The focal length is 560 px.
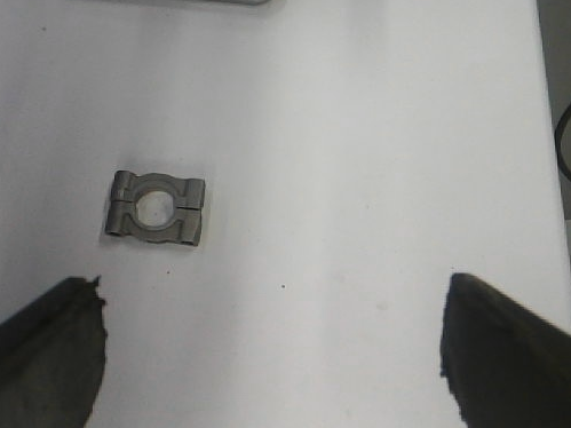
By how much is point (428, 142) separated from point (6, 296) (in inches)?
10.36

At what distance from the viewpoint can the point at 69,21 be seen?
36.4cm

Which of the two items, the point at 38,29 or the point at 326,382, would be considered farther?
the point at 38,29

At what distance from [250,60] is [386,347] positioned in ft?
0.65

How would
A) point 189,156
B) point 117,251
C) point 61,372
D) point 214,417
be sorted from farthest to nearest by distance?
point 189,156, point 117,251, point 214,417, point 61,372

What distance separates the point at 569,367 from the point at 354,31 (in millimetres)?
334

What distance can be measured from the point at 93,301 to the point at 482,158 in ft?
0.99

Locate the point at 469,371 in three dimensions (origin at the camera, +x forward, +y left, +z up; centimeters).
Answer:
(10.1, -3.2, -2.7)

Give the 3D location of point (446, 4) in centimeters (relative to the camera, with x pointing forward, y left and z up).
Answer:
(38.9, -11.2, 14.6)

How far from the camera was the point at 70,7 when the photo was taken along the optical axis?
0.37m

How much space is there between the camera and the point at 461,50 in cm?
37.7

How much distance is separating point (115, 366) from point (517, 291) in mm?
227

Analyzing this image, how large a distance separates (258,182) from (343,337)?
0.335ft

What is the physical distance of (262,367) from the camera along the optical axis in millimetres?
306

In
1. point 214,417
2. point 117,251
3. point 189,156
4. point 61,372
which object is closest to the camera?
point 61,372

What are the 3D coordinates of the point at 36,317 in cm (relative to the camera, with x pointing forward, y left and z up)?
(8.9, 3.9, -1.6)

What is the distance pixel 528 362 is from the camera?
0.272ft

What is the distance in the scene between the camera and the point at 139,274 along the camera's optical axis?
0.32 meters

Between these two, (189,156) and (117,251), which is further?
(189,156)

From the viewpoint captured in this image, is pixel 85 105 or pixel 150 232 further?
pixel 85 105

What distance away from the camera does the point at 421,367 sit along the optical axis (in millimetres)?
312

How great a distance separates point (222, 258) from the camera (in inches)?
12.71

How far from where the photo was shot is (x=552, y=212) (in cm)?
34.5
